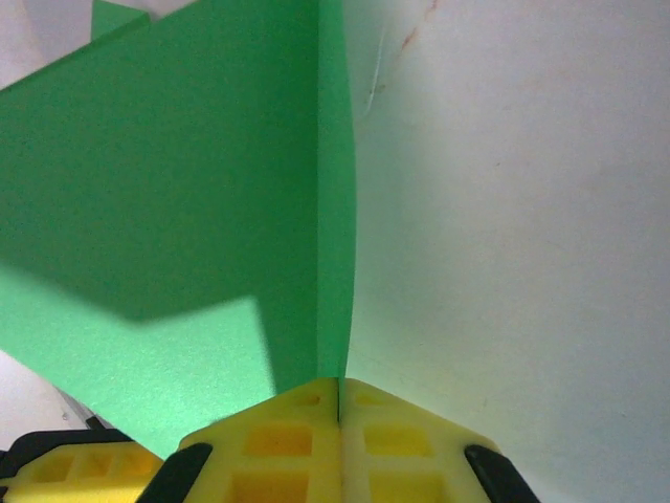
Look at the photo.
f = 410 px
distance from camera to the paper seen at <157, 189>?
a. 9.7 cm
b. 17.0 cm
a. 9.7 cm
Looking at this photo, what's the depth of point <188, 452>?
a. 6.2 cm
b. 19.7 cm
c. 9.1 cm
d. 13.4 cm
a. 6.2 cm
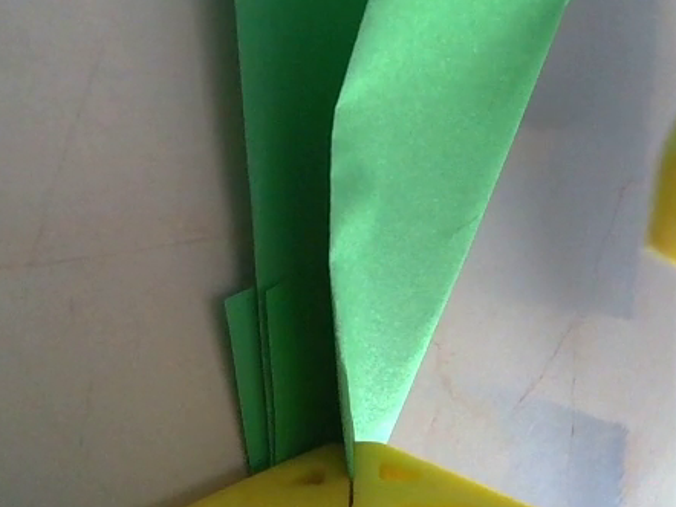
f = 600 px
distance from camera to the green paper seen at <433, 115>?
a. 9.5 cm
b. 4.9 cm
a. 9.5 cm
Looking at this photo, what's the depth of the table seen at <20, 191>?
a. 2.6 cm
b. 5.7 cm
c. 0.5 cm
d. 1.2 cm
b. 5.7 cm
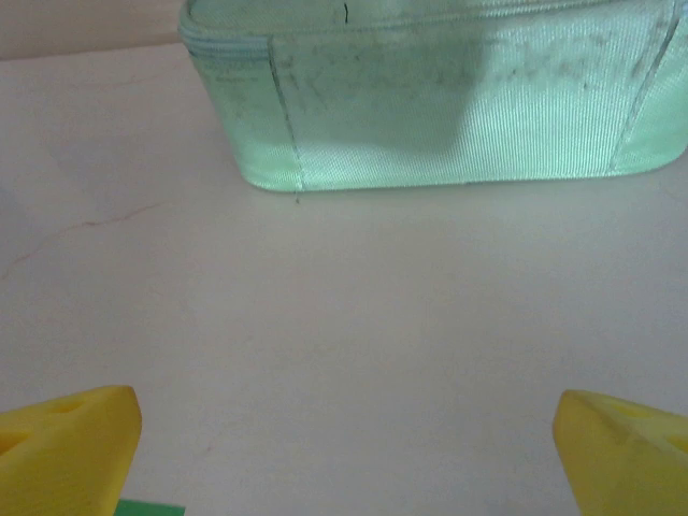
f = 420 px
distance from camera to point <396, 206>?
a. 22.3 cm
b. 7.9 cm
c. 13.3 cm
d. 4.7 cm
a. 22.3 cm
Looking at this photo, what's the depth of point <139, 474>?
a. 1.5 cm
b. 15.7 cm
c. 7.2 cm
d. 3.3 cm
b. 15.7 cm
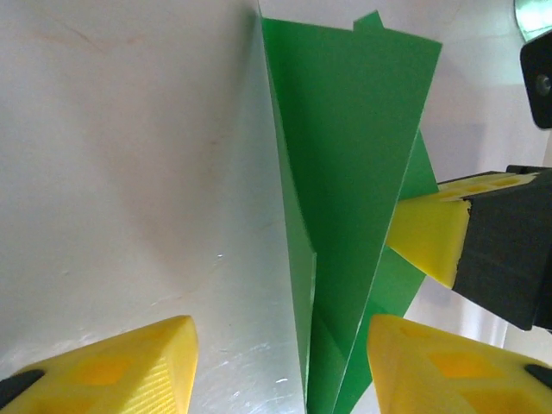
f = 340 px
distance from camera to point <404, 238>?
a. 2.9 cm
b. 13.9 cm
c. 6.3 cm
b. 13.9 cm
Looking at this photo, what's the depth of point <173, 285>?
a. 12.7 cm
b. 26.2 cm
a. 12.7 cm
